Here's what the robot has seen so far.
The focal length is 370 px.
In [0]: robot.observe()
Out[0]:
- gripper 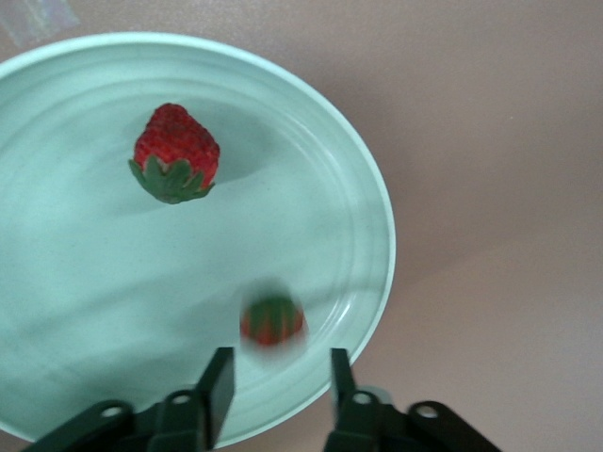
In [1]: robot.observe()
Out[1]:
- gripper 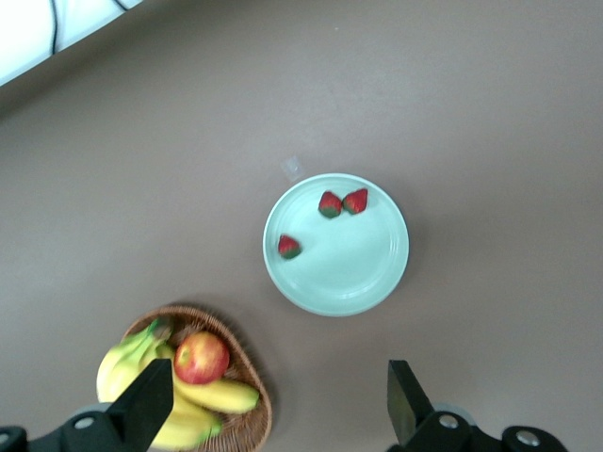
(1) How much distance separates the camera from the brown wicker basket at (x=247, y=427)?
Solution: 58.6 cm.
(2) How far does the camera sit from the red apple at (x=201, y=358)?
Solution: 51.0 cm.
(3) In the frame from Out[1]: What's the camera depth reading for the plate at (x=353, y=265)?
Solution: 51.8 cm.
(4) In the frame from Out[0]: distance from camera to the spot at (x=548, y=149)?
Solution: 21.4 cm.
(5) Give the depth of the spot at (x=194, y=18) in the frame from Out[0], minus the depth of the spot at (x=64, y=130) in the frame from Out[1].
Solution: -39.3 cm.
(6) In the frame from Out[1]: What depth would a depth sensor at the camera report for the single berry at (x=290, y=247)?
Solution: 50.6 cm.
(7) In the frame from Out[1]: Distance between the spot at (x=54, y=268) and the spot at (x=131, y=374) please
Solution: 23.7 cm.
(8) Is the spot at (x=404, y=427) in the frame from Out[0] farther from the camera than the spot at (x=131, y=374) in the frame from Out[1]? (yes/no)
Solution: No.
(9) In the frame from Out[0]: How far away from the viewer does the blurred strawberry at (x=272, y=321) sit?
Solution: 18.3 cm.
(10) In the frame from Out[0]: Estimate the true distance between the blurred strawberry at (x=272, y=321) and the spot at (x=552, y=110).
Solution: 19.5 cm.
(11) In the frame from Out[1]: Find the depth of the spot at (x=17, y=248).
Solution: 58.3 cm.
